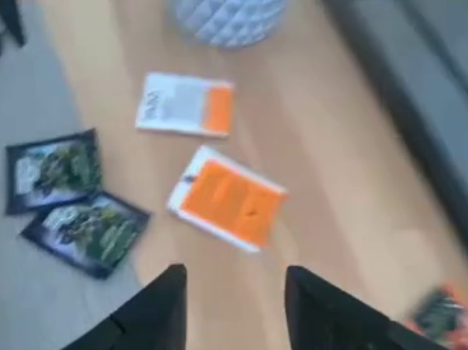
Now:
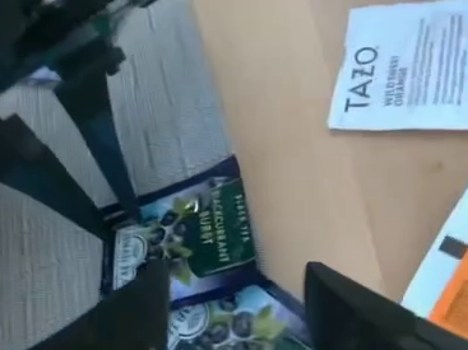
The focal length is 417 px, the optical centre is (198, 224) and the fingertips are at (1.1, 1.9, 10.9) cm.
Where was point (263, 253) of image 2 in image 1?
[105, 181]
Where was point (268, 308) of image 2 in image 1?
[109, 204]
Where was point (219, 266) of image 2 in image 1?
[84, 186]
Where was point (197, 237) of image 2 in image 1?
[71, 170]
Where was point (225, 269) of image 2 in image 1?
[87, 188]
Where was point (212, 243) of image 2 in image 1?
[80, 175]
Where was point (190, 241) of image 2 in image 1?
[67, 172]
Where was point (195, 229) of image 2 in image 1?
[70, 166]
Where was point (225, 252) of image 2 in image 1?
[87, 179]
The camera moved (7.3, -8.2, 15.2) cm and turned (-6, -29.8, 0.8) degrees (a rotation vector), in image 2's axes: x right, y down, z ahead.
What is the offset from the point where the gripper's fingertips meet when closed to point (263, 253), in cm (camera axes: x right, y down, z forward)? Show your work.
Same point in image 1: (105, 181)
Lens distortion: small
Without the rotation = (105, 181) rotated by (6, 29.8, -0.8) degrees = (327, 134)
Shift in y = 134 - 253 = -119 px
Pixels from centre = 134 - 224 = -90 px
Depth = (focal length · move down - pixels from centre · move ahead) / shift = (417 · (-8.2) - (-90) · 15.2) / (-119) = (-3419.4 - (-1368)) / (-119) = -2051.4 / (-119) = 17.2 cm
Right of the camera = (x - centre x) · depth / focal length = (263 - 198) · 17.2 / 417 = 2.7 cm
Down from the camera = (y - centre y) · depth / focal length = (253 - 224) · 17.2 / 417 = 1.2 cm
Offset = (right, down, depth) - fingertips = (2.7, 1.2, 17.2) - (1.1, 1.9, 10.9) = (1.6, -0.7, 6.3) cm
Would closing now pinch that exact spot? no
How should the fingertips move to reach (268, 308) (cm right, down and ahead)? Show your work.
Same point in image 1: (109, 204)
Lens distortion: small
Without the rotation = (109, 204) rotated by (6, 29.8, -0.8) degrees = (331, 157)
Shift in y = 157 - 308 = -151 px
Pixels from centre = 157 - 224 = -67 px
Depth = (focal length · move down - pixels from centre · move ahead) / shift = (417 · (-8.2) - (-67) · 15.2) / (-151) = (-3419.4 - (-1018.4)) / (-151) = -2401 / (-151) = 15.9 cm
Right of the camera = (x - centre x) · depth / focal length = (268 - 198) · 15.9 / 417 = 2.7 cm
Down from the camera = (y - centre y) · depth / focal length = (308 - 224) · 15.9 / 417 = 3.2 cm
Offset = (right, down, depth) - fingertips = (2.7, 3.2, 15.9) - (1.1, 1.9, 10.9) = (1.6, 1.3, 5.0) cm
Would closing now pinch that exact spot? no
